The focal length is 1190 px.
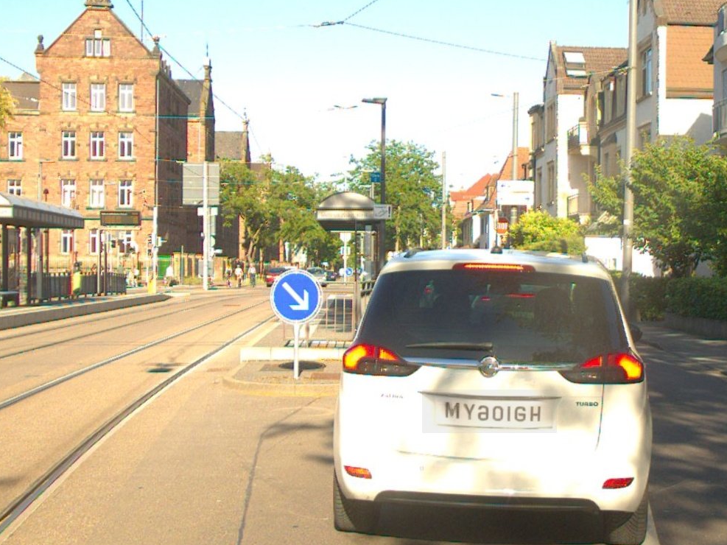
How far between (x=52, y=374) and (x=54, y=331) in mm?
11478

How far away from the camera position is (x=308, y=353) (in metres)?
17.8

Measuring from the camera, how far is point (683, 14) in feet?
163

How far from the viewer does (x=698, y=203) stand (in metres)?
29.8

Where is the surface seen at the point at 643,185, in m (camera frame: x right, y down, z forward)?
(8.11, -2.42, 34.05)

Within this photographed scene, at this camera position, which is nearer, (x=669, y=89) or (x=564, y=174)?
(x=669, y=89)

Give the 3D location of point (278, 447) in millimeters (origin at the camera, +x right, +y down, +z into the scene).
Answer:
(-729, 1429, 10254)

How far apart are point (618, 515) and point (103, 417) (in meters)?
7.54

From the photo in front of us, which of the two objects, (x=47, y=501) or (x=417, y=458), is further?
(x=47, y=501)

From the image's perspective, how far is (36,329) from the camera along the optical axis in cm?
2960

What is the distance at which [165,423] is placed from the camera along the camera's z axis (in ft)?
39.0

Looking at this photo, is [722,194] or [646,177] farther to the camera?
[646,177]

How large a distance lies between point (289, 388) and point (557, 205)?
54125mm

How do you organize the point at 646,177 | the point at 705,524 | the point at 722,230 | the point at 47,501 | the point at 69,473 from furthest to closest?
the point at 646,177, the point at 722,230, the point at 69,473, the point at 47,501, the point at 705,524

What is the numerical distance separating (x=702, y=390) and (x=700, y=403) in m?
1.51

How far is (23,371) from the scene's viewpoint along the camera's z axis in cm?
1780

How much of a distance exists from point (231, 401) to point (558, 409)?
8.75 meters

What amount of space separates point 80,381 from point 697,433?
8468mm

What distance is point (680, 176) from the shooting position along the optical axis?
32.9 meters

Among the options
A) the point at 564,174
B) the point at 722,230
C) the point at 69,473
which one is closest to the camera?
the point at 69,473

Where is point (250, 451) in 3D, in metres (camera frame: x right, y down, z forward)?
(-0.94, 1.42, 10.01)

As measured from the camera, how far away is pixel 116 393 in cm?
1474

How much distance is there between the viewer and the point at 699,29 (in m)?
49.1
